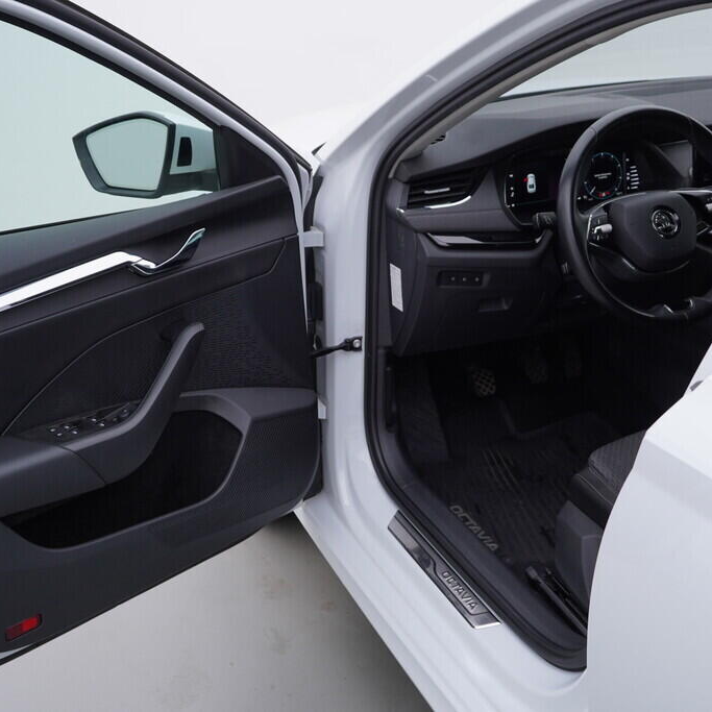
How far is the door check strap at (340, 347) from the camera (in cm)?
206.6
